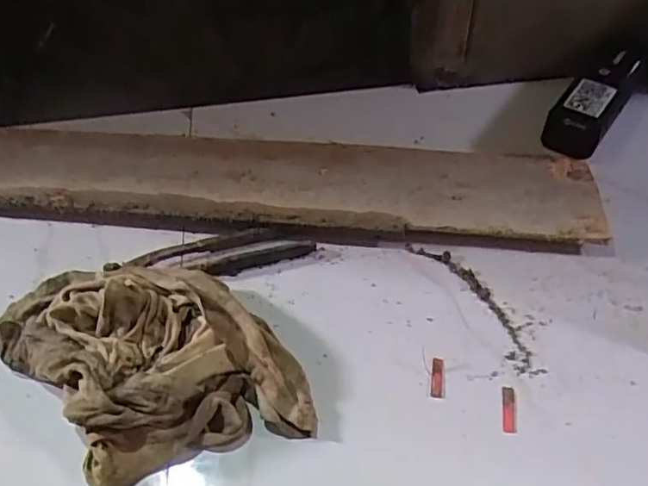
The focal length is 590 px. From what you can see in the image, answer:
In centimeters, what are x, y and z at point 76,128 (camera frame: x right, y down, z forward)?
(-33.6, -15.5, 78.2)

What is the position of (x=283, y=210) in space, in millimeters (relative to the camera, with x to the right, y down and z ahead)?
(-46, -36, 662)

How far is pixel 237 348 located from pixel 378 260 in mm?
186

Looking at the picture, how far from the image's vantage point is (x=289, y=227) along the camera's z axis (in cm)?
64.9

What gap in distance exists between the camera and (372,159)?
2.382ft

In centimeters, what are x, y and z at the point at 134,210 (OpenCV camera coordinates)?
(-22.1, -3.8, 67.7)

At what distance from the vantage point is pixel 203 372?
52.1 cm

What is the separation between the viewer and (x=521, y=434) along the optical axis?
51.2 centimetres

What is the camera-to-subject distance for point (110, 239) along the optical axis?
68.1cm

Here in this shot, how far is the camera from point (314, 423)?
1.685ft

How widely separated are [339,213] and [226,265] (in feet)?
0.448

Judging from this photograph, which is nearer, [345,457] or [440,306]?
[345,457]

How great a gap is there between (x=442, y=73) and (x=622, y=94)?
22.2 cm

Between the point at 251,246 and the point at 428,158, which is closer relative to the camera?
the point at 251,246

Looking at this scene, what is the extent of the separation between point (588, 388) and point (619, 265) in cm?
14.7

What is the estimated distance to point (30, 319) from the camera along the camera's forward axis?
0.585 metres

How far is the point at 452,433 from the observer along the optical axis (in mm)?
512

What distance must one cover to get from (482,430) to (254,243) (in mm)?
300

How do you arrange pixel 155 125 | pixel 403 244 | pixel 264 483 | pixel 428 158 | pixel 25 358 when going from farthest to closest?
pixel 155 125
pixel 428 158
pixel 403 244
pixel 25 358
pixel 264 483

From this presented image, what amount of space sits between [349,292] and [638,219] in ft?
1.043

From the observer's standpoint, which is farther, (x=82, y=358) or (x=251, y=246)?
(x=251, y=246)

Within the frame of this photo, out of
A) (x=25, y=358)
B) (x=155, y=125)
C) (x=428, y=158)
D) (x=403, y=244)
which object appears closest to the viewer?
(x=25, y=358)

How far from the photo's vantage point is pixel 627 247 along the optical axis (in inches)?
24.53
